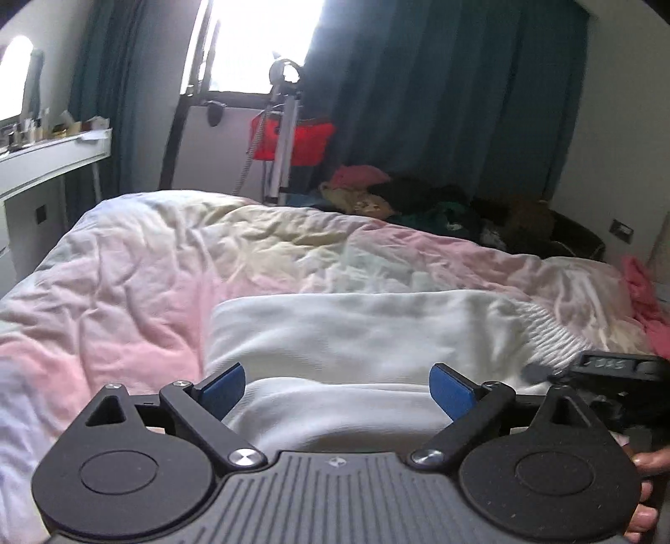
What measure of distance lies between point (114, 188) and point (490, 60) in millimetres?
2345

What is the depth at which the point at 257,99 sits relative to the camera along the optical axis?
1472 millimetres

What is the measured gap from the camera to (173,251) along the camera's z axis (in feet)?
1.341

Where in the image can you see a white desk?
(45, 154)

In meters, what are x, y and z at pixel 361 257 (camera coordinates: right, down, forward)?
(0.040, -0.056, 0.562)

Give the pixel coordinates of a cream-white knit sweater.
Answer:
[355, 330]

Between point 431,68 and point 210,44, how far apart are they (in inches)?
51.79

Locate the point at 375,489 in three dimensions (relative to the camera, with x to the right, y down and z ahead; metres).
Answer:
(0.007, 0.038, 0.050)

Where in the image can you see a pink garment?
[640,293]

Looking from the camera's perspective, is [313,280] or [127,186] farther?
[127,186]

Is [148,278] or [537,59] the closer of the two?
[148,278]

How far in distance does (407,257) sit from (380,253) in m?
0.056

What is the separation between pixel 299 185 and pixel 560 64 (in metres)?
1.944

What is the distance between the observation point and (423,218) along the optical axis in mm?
1302

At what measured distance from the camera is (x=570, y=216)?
61.29 inches

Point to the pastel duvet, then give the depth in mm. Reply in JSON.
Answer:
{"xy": [168, 259], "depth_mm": 391}

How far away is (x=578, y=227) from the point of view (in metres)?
1.403

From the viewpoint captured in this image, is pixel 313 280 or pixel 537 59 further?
pixel 537 59

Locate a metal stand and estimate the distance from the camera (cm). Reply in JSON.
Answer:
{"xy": [285, 139], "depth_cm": 106.7}

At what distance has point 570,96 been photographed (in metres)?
1.357

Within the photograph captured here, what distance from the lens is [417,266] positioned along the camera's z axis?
1.909ft

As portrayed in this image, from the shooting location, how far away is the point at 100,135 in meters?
1.094
